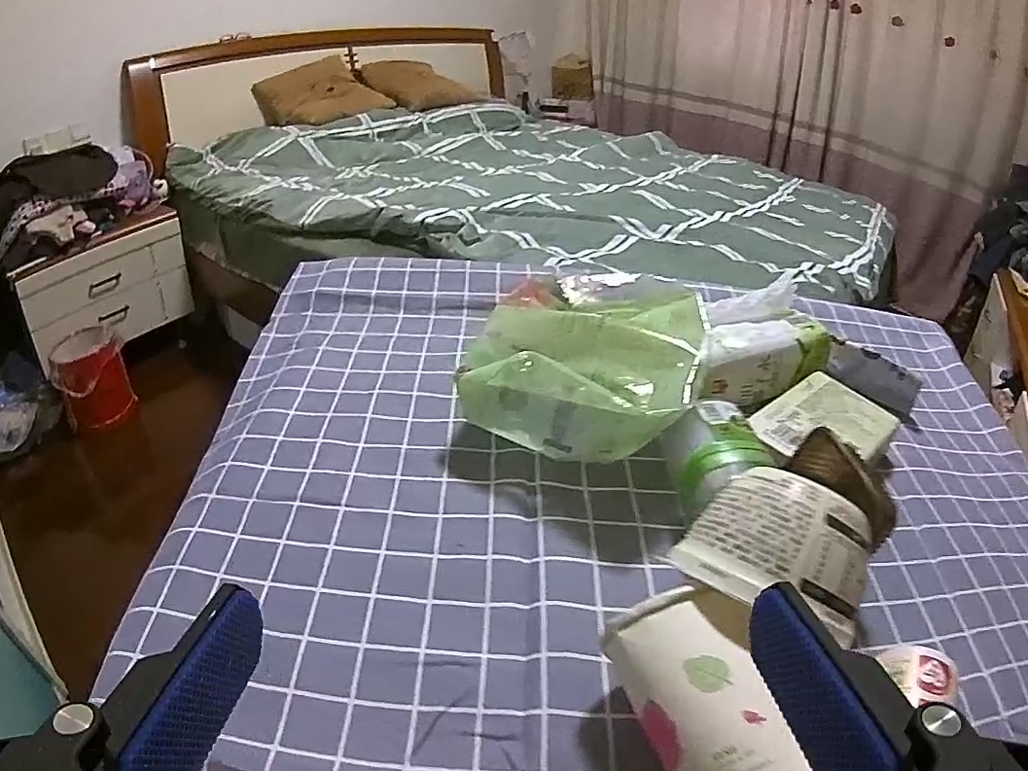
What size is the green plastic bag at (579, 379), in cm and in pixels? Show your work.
True size ~ 13.5 cm
Edges: (459, 397), (699, 362)
Size in the image = sqrt((699 - 459)**2 + (397 - 362)**2) = 243 px
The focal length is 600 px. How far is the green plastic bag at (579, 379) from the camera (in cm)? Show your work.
Distance = focal length * true size / size in the image = 600 * 13.5 / 243 = 33.3 cm
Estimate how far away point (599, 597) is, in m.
0.269
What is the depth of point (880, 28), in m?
1.934
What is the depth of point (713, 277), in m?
1.017
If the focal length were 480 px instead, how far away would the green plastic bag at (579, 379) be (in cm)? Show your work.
Distance = focal length * true size / size in the image = 480 * 13.5 / 243 = 26.7 cm
